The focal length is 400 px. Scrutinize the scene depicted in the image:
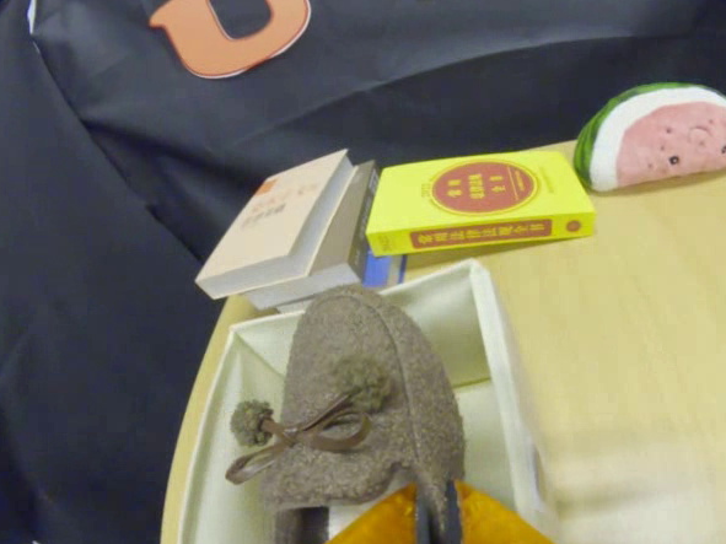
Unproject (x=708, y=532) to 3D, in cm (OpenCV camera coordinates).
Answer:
(21.3, 19.5, 12.2)

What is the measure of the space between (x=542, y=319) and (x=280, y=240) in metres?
0.301

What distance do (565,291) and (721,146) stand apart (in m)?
0.346

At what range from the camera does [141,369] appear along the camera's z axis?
0.777 meters

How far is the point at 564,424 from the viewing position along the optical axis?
0.823 feet

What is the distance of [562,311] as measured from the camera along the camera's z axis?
0.340m

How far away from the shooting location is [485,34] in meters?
0.579

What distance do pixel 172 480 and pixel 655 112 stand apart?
2.677ft

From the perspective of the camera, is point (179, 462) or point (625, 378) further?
point (179, 462)

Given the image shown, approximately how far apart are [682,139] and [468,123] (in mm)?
421

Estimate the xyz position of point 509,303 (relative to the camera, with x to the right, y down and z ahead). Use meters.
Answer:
(0.146, 0.036, 0.377)

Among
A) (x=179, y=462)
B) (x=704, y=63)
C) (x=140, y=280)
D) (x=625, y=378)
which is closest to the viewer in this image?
(x=625, y=378)

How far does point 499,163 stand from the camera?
20.16 inches

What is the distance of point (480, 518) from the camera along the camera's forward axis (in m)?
0.097

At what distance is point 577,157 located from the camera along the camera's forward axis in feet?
1.536

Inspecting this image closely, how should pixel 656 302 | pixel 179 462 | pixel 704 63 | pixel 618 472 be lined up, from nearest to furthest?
pixel 618 472 → pixel 656 302 → pixel 179 462 → pixel 704 63

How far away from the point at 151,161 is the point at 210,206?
0.214 m

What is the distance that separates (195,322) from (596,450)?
910mm

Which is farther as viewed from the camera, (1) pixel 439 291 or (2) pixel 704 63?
(2) pixel 704 63

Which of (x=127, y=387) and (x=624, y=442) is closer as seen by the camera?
(x=624, y=442)

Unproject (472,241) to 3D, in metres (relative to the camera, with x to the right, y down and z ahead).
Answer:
(0.124, -0.042, 0.443)

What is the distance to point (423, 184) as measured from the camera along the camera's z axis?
1.682 ft

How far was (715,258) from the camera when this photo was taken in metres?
0.293
